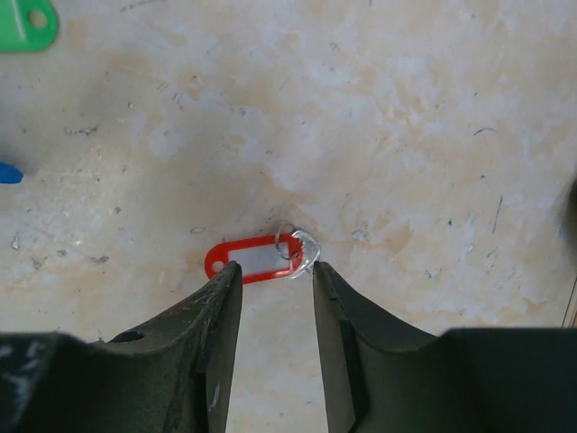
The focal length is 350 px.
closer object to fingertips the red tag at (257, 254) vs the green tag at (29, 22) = The red tag.
